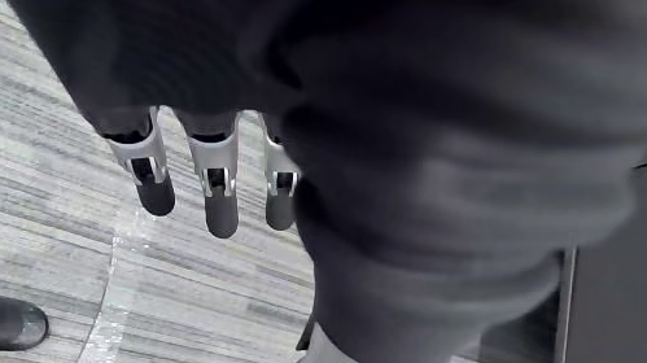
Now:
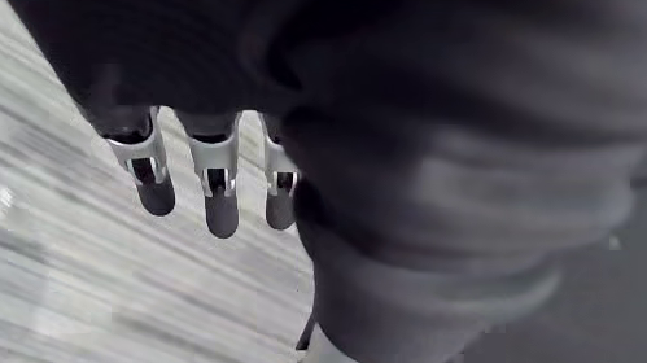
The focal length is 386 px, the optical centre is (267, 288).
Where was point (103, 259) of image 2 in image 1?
[234, 266]
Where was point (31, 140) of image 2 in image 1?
hidden
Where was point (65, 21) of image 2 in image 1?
on the gripper
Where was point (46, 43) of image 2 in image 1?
on the gripper
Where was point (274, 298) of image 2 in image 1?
hidden
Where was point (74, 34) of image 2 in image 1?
on the gripper
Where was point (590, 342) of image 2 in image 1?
out of view
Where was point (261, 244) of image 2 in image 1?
hidden
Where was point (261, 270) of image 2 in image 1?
hidden
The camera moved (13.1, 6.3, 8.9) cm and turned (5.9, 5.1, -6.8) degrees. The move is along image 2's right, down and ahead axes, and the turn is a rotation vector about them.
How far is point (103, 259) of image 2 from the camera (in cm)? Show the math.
In image 1: (234, 266)
Lens distortion: small
With the camera's turn undone = (234, 266) rotated by (-5.9, -5.1, 6.8) degrees = (200, 300)
Parallax in x = 200 − 103 = 97 px
Pixels from centre = 200 − 267 = -67 px
Depth = (focal length × move right − pixels from centre × move ahead) ÷ parallax = (386 × 13.1 − (-67) × 8.9) ÷ 97 = (5056.6 − (-596.3)) ÷ 97 = 5652.9 ÷ 97 = 58.3 cm
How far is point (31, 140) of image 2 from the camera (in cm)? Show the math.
In image 1: hidden, so can't triangulate
Depth by eye ≈ 54.9 cm
